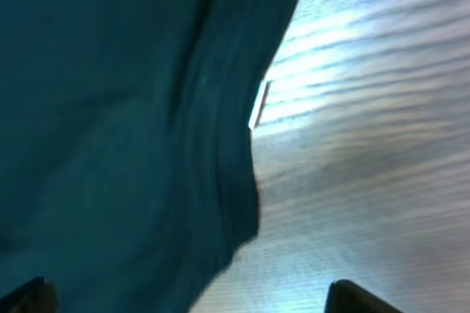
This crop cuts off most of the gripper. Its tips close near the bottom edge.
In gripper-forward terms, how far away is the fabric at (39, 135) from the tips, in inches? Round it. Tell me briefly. Around 6 inches forward.
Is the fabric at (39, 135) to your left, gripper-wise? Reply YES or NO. YES
